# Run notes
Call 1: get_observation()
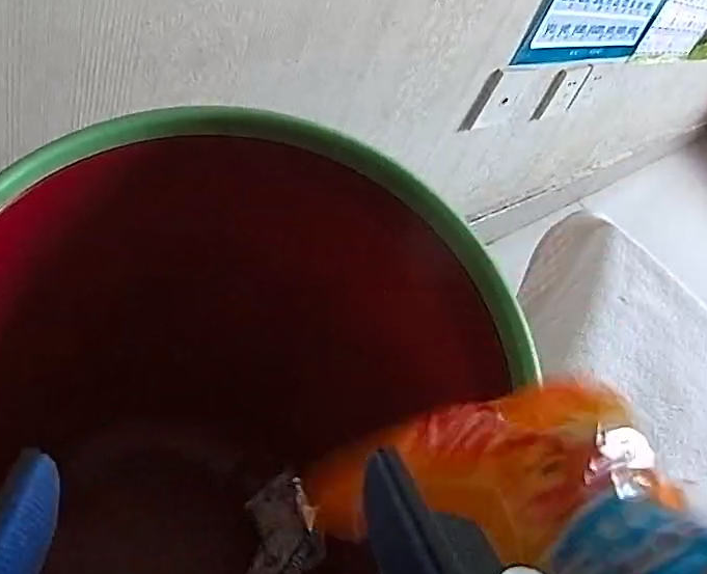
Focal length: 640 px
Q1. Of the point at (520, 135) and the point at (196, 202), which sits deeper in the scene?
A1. the point at (520, 135)

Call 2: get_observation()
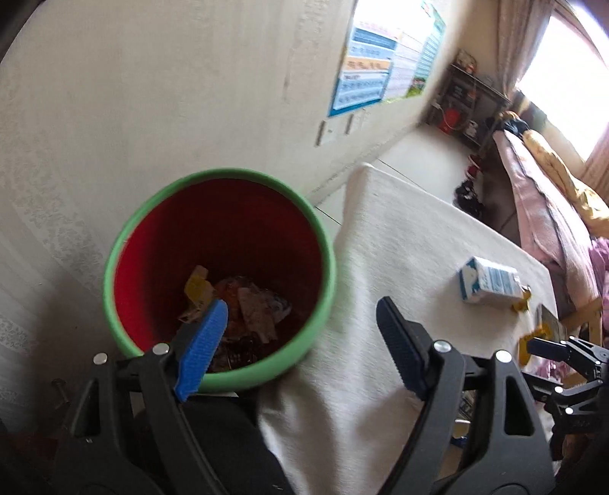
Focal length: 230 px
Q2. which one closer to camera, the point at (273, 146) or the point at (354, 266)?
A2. the point at (354, 266)

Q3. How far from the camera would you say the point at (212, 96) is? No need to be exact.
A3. 30 centimeters

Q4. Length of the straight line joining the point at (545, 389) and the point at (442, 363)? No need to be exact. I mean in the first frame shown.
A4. 11 centimeters

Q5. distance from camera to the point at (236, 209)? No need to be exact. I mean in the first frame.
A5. 31 centimeters

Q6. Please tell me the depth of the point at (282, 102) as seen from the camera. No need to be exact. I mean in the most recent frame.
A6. 43 centimeters

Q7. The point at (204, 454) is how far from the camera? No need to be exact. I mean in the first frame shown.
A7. 38 centimeters

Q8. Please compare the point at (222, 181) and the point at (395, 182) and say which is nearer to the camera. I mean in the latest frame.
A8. the point at (222, 181)

